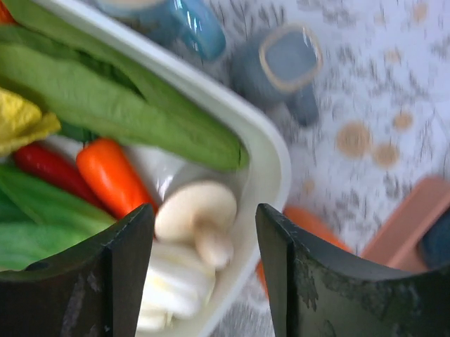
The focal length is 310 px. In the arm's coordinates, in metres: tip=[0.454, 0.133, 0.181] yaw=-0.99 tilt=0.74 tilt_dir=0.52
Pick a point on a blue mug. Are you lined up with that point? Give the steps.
Blue mug: pixel (169, 20)
Spot straight below the gripper: (198, 169)
Offset right in the image ≈ -0.020 m
Offset up in the image ≈ 0.115 m
Image right, in the arm's axes = (cos(yaw), sin(yaw)) = (cos(-0.99), sin(-0.99)) = (0.549, -0.836)
Image up, in the arm's axes = (-sin(yaw), cos(yaw)) = (0.836, 0.549)
Move = offset right * image right + offset up * image up = -0.020 * (0.549, -0.836) + 0.115 * (0.836, 0.549) = (0.085, 0.080) m
Target = tip + move = (0.454, 0.133) + (0.085, 0.080) = (0.539, 0.213) m
Length of the move = sqrt(0.085^2 + 0.080^2) = 0.117 m
Lined up (within 0.02 m)? 0.117 >= 0.02, so no
